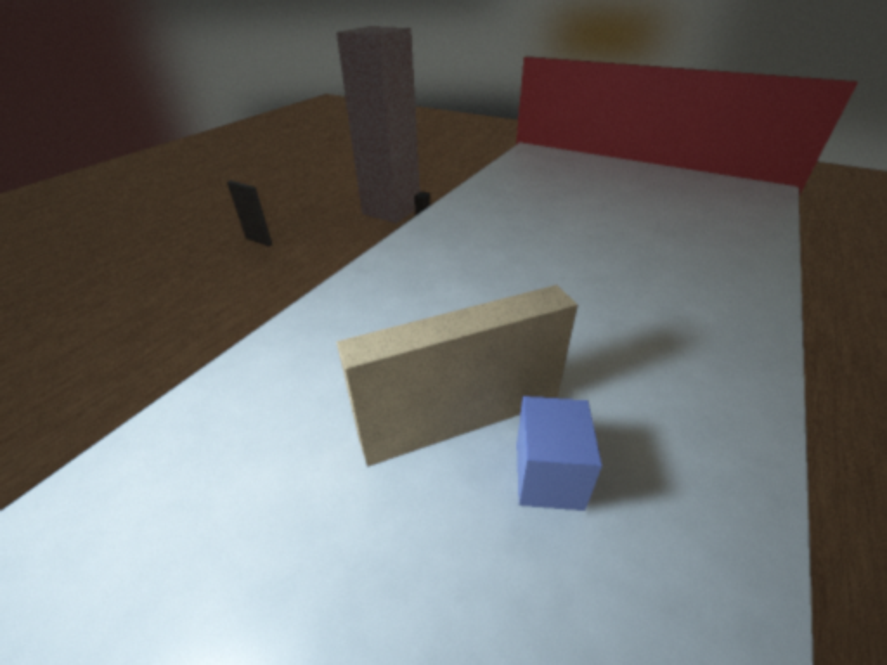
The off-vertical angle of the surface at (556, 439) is 90°.
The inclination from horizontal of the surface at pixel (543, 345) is 90°.
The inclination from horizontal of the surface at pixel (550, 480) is 90°.
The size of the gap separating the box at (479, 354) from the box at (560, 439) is 3.4 cm.
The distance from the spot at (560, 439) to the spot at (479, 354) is 11.1 cm.
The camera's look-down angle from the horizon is 40°.
